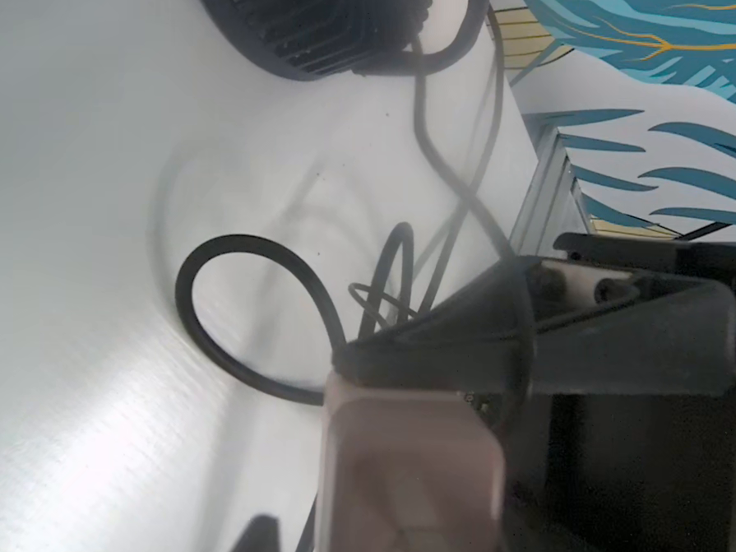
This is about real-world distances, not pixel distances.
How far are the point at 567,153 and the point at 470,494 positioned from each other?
0.598m

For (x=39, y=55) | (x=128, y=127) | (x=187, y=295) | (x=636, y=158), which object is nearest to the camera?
(x=39, y=55)

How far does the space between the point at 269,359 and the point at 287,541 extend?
0.293ft

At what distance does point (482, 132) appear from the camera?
469 millimetres

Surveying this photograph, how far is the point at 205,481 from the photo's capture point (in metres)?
0.265

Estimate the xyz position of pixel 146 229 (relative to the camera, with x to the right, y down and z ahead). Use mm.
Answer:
(-95, -20, 240)

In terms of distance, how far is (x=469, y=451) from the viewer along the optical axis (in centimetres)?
8.6

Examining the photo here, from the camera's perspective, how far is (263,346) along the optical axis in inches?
11.37

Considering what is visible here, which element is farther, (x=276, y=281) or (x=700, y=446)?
(x=276, y=281)

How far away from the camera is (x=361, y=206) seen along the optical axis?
348mm

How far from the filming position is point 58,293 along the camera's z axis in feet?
0.703

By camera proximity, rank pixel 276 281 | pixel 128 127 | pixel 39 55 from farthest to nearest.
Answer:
1. pixel 276 281
2. pixel 128 127
3. pixel 39 55

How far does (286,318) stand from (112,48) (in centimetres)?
14.8

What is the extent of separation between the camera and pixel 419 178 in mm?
396

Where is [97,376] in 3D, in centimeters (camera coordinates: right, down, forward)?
(-10.7, 3.6, 22.6)

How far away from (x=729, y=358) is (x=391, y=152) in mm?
280

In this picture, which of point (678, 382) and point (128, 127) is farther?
point (128, 127)

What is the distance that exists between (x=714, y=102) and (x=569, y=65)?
0.136 metres

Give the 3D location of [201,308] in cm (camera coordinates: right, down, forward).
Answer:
(-7.7, 1.3, 26.1)

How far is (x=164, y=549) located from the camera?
0.250 m

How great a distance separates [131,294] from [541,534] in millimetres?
177

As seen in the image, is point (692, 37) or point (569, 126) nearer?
point (692, 37)

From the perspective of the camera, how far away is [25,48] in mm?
203
